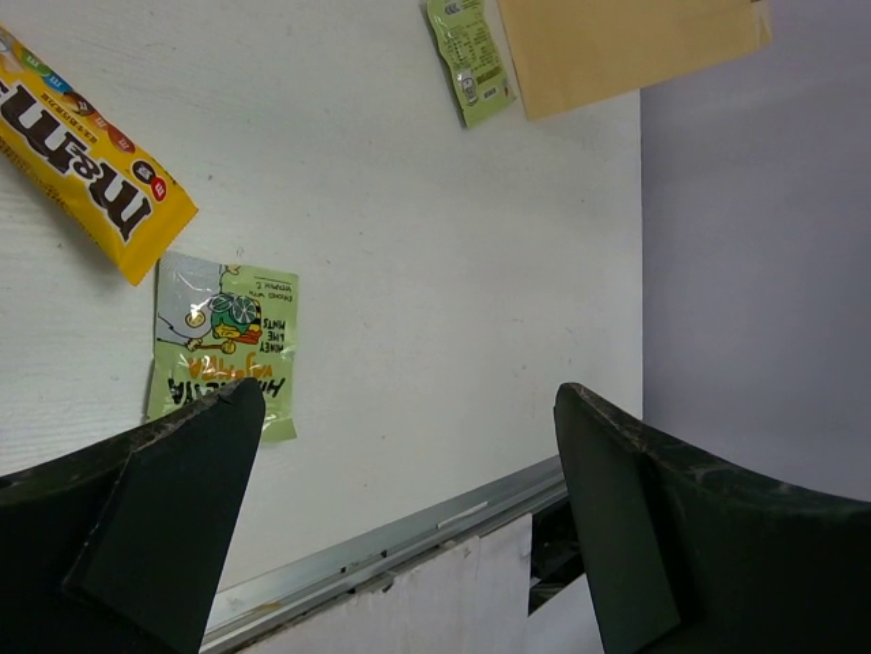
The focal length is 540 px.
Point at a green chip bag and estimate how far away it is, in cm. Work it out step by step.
Location: (225, 319)
Edges: (156, 341), (294, 352)
Apparent span = sqrt((294 - 156)**2 + (352 - 341)**2) = 138 px
Physical span ~ 8.4 cm
Distance from the camera = focal length * physical span / apparent span = 540 * 8.4 / 138 = 32.9 cm
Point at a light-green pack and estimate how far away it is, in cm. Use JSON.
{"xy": [467, 47], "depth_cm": 46.7}
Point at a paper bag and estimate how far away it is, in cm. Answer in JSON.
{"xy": [579, 51], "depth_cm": 48.8}
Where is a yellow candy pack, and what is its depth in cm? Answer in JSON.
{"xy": [106, 183], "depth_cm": 24.5}
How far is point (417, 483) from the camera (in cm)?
44.0
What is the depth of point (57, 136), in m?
0.231
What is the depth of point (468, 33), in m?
0.469
